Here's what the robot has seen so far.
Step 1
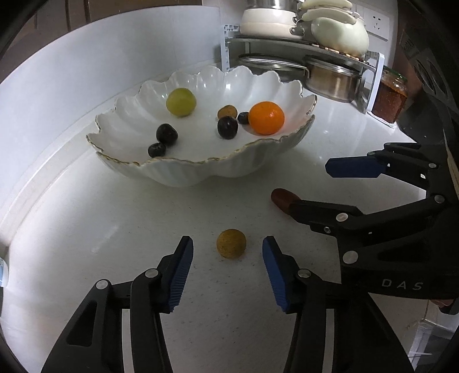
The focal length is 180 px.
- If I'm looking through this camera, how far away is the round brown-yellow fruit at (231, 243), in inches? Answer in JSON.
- {"value_in": 4.8}
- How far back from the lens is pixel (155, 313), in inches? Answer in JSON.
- {"value_in": 2.0}
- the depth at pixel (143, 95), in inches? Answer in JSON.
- {"value_in": 9.4}
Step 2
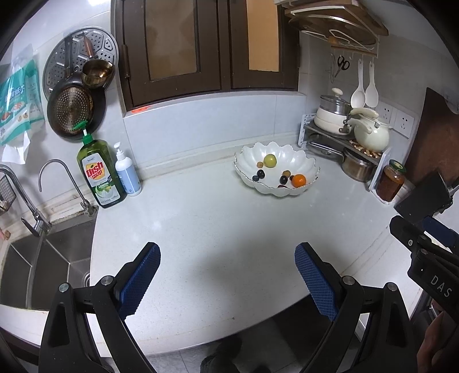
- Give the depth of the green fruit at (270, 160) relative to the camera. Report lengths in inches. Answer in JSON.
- {"value_in": 23.5}
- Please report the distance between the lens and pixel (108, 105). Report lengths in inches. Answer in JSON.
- {"value_in": 16.1}
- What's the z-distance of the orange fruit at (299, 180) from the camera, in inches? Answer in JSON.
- {"value_in": 20.1}
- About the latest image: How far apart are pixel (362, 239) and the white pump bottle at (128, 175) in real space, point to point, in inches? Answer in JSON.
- {"value_in": 28.2}
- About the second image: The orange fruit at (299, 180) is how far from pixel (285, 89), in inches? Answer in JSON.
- {"value_in": 19.1}
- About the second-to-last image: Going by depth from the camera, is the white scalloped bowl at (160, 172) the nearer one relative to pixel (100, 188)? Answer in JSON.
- {"value": true}
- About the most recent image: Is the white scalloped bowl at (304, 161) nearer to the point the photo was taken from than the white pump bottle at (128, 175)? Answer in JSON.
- {"value": false}
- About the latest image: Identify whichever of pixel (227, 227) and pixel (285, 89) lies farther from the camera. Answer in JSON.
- {"value": "pixel (285, 89)"}
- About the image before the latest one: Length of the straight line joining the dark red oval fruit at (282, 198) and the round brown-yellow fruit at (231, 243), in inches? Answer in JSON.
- {"value_in": 2.5}
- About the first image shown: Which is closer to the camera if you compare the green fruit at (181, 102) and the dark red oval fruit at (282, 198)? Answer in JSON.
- {"value": "dark red oval fruit"}
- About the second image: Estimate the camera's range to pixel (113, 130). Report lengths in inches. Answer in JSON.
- {"value_in": 18.4}
